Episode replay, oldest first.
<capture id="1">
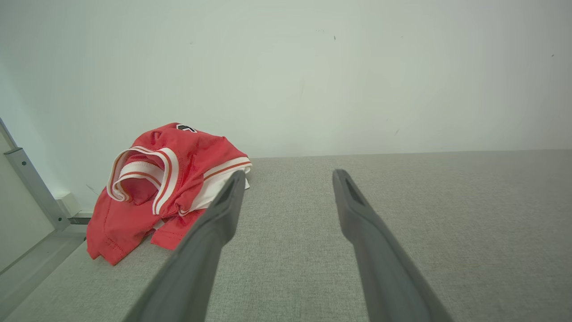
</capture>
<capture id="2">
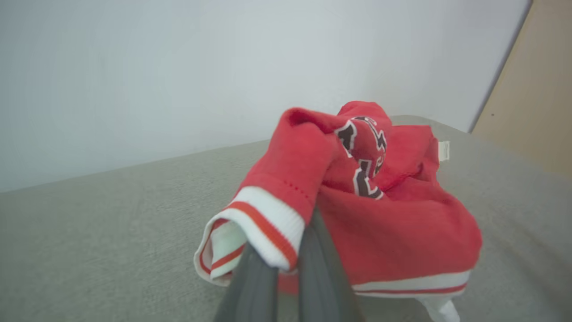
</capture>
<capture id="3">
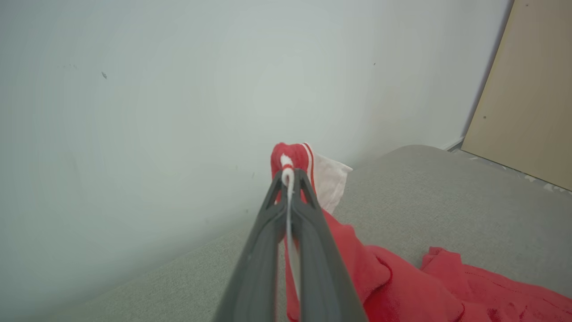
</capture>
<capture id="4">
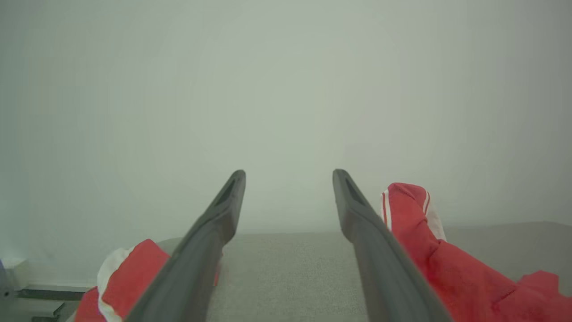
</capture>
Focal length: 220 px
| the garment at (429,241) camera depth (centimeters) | 29.5 |
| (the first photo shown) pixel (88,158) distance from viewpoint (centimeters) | 75.2 |
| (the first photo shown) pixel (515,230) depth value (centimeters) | 25.1 |
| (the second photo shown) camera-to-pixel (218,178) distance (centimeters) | 30.8 |
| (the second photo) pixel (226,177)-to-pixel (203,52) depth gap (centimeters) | 14.1 |
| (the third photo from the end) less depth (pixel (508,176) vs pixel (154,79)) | pixel (508,176) |
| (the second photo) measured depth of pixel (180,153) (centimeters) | 53.0 |
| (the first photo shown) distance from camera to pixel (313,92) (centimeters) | 60.4 |
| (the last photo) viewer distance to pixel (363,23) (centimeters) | 54.5 |
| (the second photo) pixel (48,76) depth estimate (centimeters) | 35.7 |
